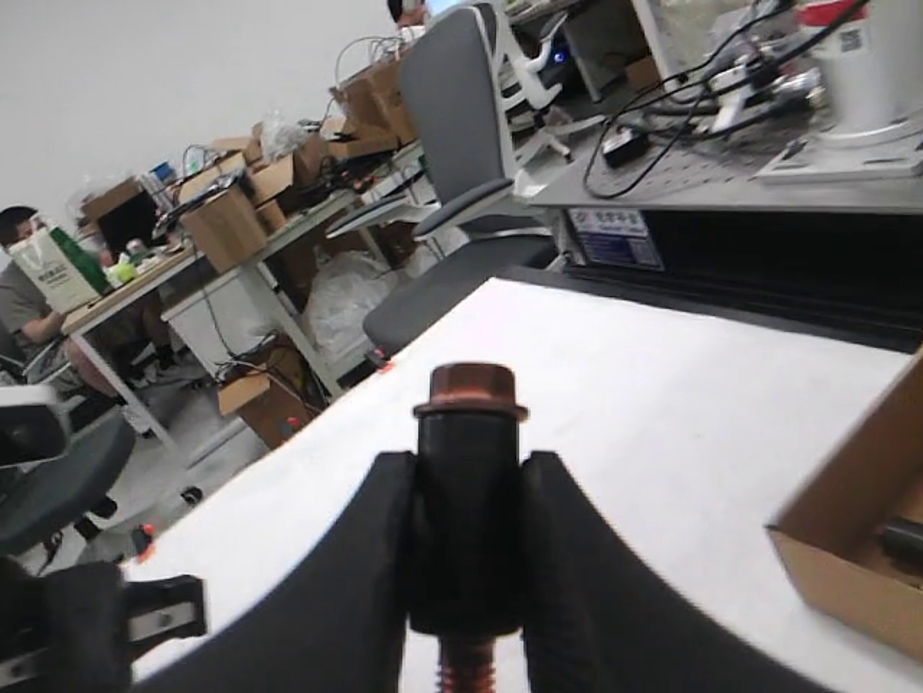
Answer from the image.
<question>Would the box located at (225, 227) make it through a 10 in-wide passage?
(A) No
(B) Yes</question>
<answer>(B)</answer>
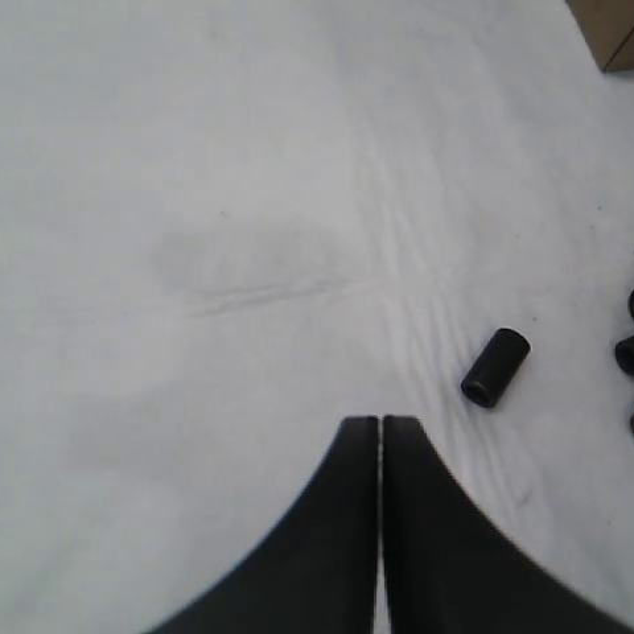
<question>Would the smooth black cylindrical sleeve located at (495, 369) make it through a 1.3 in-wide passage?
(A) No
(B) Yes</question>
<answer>(B)</answer>
